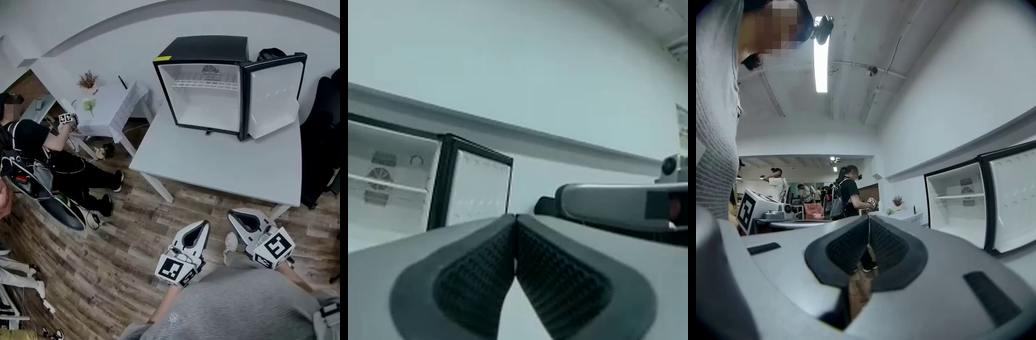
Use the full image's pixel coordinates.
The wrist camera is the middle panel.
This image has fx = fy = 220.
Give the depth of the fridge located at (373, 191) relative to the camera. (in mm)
About 728mm from the camera.
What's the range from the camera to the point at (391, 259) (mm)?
Its depth is about 71mm.
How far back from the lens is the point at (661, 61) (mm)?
Around 2175mm.
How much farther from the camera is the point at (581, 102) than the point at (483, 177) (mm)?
The point at (581, 102) sits 803mm further back.
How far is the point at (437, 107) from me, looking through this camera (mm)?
The camera is 1142mm from the point at (437, 107).
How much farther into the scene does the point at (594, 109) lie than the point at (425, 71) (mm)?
My estimate is 541mm.
